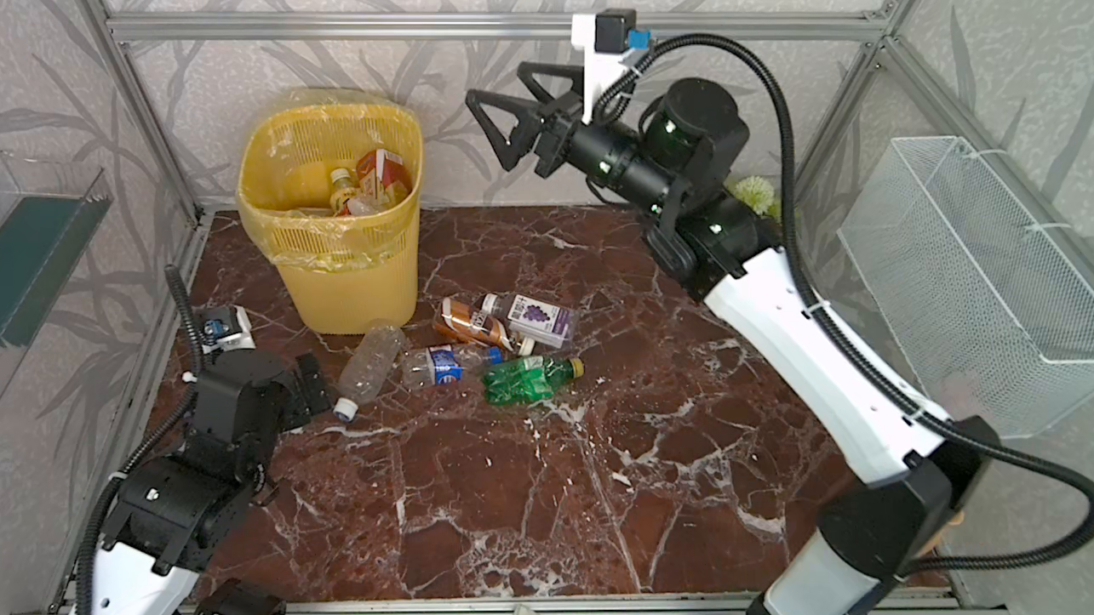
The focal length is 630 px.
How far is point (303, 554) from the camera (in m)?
0.832
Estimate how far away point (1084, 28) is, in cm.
68.6
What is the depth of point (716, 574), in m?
0.815
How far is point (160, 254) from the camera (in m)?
1.174
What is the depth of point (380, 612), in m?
0.803
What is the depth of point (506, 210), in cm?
123.1
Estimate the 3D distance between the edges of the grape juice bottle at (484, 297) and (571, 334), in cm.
15.3
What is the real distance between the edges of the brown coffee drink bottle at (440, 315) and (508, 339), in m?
0.115
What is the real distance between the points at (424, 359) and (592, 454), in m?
0.290
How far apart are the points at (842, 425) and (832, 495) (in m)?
0.515
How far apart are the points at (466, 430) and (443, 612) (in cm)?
24.5
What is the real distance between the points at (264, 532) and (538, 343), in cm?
48.7
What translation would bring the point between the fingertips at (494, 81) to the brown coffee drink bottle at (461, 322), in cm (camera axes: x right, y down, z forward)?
-3.4, 27.0, 39.4
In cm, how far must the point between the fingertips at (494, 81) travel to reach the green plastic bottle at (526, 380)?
51.0
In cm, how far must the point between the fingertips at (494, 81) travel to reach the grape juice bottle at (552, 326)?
50.7
